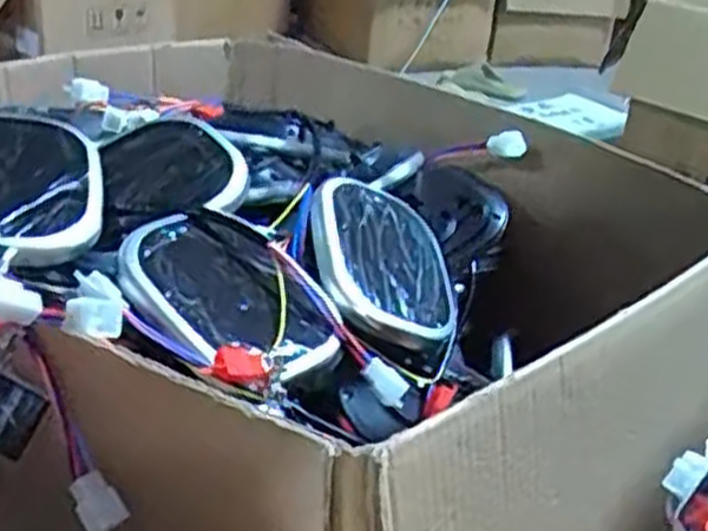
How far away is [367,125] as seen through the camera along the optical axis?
37.45 inches

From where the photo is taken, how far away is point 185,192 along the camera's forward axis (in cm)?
66.2

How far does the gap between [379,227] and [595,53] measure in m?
2.039

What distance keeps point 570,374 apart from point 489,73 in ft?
7.794

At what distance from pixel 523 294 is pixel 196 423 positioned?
61.8 centimetres

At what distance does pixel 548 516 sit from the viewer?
1.662ft

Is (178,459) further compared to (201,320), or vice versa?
(201,320)

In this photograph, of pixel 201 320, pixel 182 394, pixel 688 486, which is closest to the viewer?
pixel 688 486

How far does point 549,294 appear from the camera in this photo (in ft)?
3.229

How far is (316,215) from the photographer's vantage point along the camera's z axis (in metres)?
0.695

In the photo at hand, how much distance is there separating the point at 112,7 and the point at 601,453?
2140 mm

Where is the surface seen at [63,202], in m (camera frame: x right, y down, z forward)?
(-0.185, -0.040, 0.597)

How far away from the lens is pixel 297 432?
40.5cm

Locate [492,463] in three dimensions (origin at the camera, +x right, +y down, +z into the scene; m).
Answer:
(0.070, 0.100, 0.467)

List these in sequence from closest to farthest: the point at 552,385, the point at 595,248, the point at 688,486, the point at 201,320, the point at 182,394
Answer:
the point at 688,486, the point at 182,394, the point at 552,385, the point at 201,320, the point at 595,248

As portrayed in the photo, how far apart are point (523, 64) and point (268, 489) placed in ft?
8.331

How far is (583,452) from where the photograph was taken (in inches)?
20.86

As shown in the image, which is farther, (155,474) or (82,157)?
(82,157)

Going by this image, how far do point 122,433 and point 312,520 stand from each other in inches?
4.32

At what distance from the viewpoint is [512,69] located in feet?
9.064

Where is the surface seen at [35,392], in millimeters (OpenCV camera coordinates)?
(-165, 66, 487)

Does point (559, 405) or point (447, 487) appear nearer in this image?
point (447, 487)

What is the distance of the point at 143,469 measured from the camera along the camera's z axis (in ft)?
1.517
